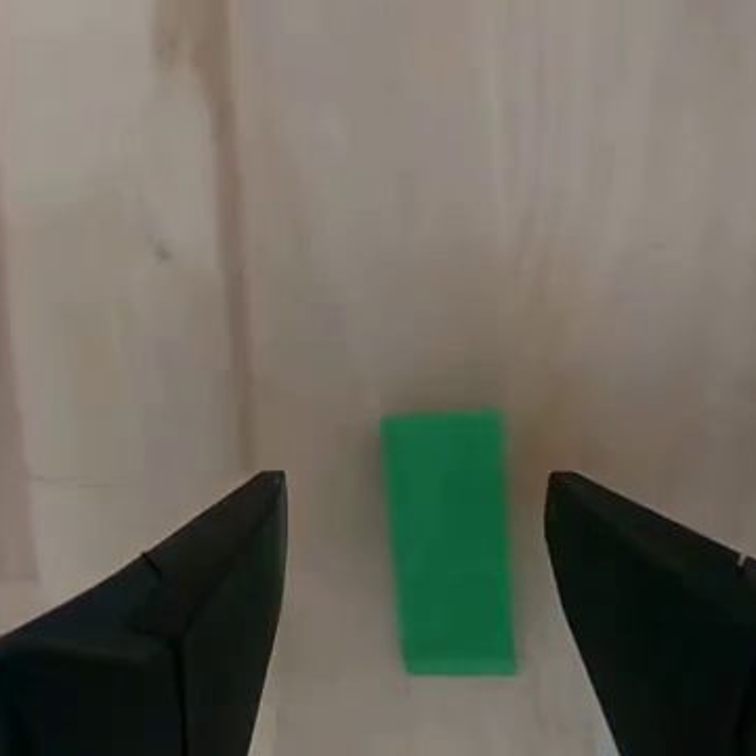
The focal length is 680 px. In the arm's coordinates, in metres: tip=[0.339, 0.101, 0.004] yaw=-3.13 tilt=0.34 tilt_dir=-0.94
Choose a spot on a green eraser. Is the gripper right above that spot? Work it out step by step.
Green eraser: pixel (446, 444)
Going straight down, the gripper lands at: (419, 488)
Error right in the picture ≈ 0.005 m
Error up in the picture ≈ 0.008 m
Picture right, in the arm's axes = (cos(yaw), sin(yaw)) = (cos(-3.13), sin(-3.13)) = (-1.000, -0.012)
Picture up, in the arm's axes = (-sin(yaw), cos(yaw)) = (0.012, -1.000)
Move = error right · picture right + error up · picture up = 0.005 · (-1.000, -0.012) + 0.008 · (0.012, -1.000) = (-0.005, -0.008) m
New position = tip + move = (0.339, 0.101) + (-0.005, -0.008) = (0.334, 0.093) m
Length of the move = √((-0.005)² + (-0.008)²) = 0.009 m
Lined up (within 0.02 m)? 0.009 < 0.02, so yes
